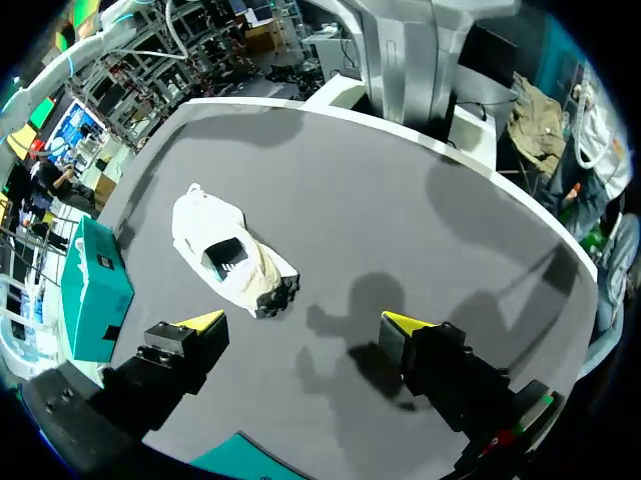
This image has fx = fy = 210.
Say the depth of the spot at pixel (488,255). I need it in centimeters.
25.1 cm

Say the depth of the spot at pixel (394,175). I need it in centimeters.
33.4 cm

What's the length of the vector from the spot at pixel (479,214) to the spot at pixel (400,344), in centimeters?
32.1 cm

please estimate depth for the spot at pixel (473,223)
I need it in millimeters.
274 mm

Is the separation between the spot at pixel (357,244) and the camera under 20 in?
Yep

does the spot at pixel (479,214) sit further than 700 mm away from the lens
Nope

